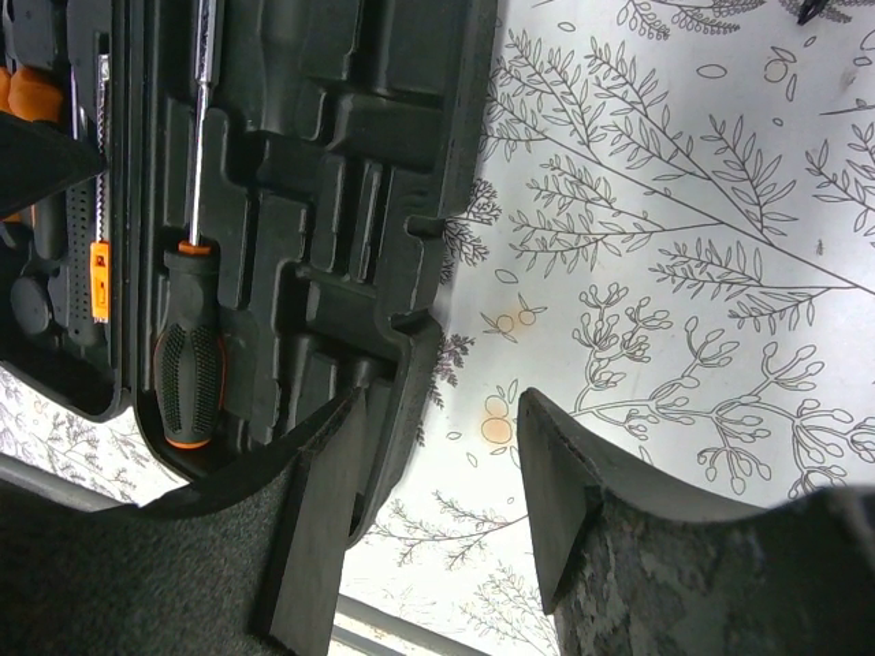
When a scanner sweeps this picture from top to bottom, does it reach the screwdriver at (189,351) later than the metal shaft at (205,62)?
yes
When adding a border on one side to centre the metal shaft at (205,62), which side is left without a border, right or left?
right
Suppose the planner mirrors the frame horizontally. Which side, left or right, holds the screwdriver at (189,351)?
right
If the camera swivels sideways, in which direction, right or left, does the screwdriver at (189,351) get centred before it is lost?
left
